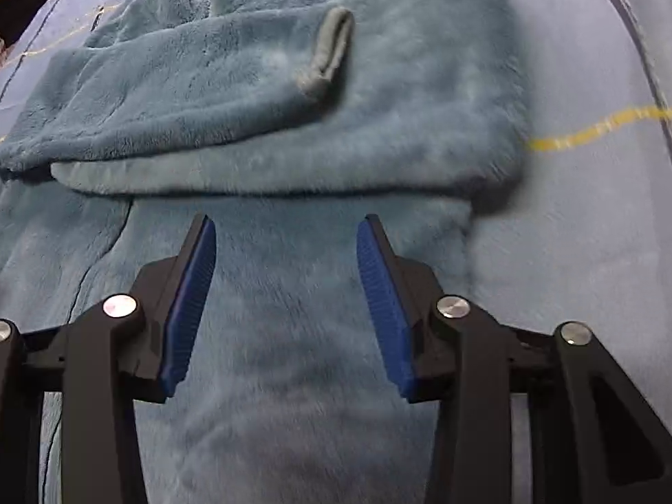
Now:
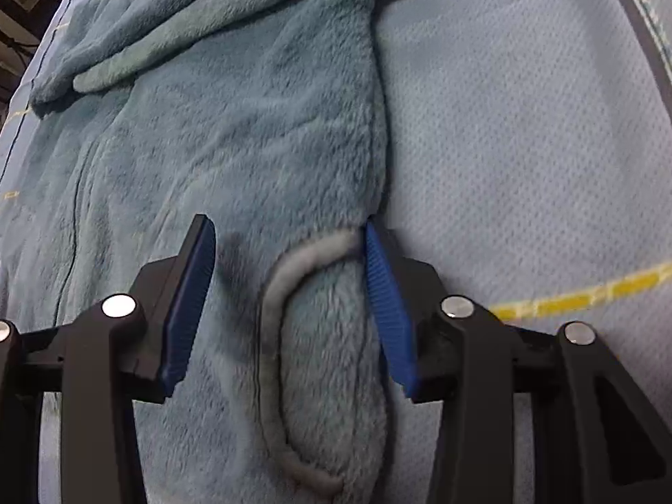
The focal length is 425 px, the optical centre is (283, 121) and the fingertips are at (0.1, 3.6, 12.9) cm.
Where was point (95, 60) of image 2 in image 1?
[85, 157]
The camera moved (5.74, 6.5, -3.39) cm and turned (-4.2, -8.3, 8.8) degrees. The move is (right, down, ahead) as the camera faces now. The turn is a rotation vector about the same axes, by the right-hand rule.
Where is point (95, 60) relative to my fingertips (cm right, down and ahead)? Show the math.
Match in image 1: (85, 157)
Lens distortion: too large to triangulate
Depth ≈ 29.5 cm
Right of the camera ≈ -14.2 cm
Down from the camera ≈ -4.7 cm
Offset = (right, down, depth) - fingertips = (-14.2, -4.7, 29.5) - (0.1, 3.6, 12.9) = (-14.3, -8.3, 16.6) cm
Between the fingers? no
